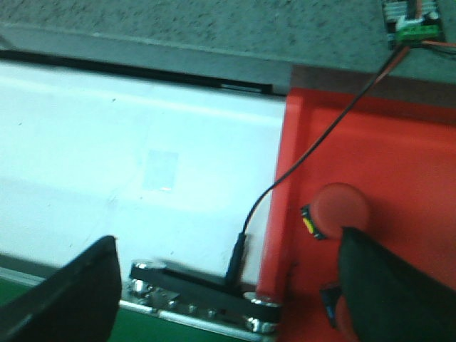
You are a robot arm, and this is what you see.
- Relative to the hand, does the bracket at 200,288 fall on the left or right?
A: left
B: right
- A: left
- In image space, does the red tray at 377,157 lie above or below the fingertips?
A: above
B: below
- A: above
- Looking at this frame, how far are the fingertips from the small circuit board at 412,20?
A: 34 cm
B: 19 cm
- B: 19 cm
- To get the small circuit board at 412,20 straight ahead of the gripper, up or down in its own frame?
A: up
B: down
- A: up
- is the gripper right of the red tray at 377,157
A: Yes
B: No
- B: No
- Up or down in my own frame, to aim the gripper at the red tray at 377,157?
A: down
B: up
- A: down
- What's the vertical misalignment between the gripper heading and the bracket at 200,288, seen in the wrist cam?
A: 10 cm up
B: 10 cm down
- B: 10 cm down
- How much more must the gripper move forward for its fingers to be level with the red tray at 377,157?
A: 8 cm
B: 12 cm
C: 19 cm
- C: 19 cm
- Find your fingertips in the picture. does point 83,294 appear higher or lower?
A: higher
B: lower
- B: lower
